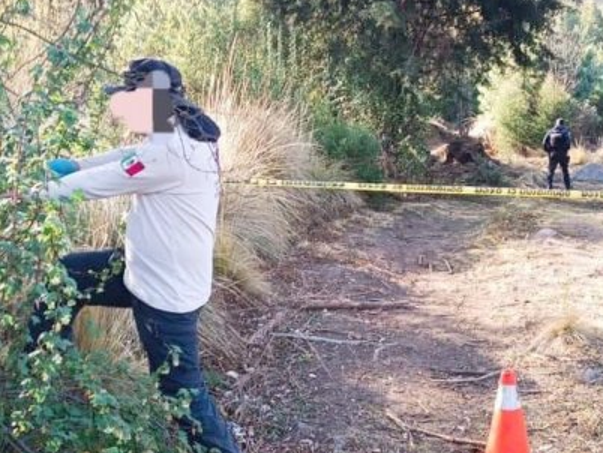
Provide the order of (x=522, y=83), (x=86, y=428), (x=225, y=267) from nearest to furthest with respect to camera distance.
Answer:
(x=86, y=428) → (x=225, y=267) → (x=522, y=83)

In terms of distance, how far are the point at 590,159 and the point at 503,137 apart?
2805 millimetres

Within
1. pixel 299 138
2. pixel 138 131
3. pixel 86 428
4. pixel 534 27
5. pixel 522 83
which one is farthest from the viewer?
pixel 522 83

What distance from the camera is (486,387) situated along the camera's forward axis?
14.5 ft

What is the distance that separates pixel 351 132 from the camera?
1039 centimetres

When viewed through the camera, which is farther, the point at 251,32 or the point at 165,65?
the point at 251,32

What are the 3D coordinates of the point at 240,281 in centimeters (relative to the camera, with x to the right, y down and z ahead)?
(-42, 39, 554)

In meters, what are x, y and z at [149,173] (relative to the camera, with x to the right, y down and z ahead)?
(-0.54, -0.19, 2.83)

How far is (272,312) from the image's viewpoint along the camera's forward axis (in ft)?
17.9

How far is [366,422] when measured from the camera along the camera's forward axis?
3990 millimetres

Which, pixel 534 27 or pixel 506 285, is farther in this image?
pixel 534 27

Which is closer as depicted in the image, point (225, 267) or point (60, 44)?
point (60, 44)

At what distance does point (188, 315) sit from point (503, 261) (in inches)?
195

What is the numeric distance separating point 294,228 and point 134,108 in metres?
4.81

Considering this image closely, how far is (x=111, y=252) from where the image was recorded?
3108 mm

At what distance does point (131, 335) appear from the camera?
408cm

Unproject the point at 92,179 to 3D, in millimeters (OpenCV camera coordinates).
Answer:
(-725, -165, 2770)

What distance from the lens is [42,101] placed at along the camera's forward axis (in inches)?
90.1

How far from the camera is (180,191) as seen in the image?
293cm

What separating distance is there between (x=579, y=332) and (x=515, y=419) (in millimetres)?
1748

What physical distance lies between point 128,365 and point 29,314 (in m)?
0.71

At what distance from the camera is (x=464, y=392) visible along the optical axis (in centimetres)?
437

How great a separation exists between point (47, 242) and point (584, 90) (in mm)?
20836
